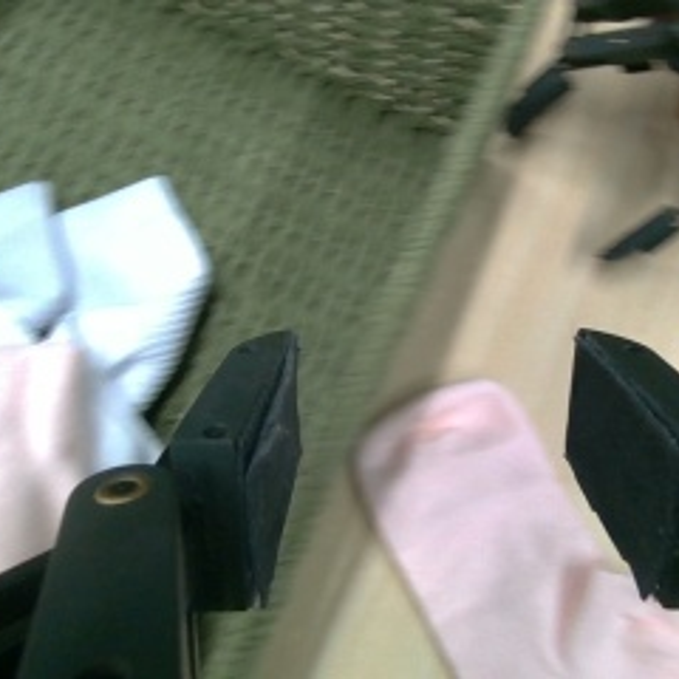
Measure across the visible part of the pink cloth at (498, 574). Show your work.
True size ≈ 7.7 cm
Edge pixels: (434, 623), (576, 516)
Size in the image = √((576 - 434)² + (623 - 516)²) = 178 px
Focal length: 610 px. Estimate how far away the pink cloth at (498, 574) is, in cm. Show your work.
Distance from the camera = focal length · true size / size in the image = 610 · 7.7 / 178 = 26.4 cm
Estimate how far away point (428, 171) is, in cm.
30.6
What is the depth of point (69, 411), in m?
0.207
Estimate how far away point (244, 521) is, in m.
0.071
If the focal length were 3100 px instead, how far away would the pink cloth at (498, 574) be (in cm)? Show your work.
Distance from the camera = focal length · true size / size in the image = 3100 · 7.7 / 178 = 134.1 cm
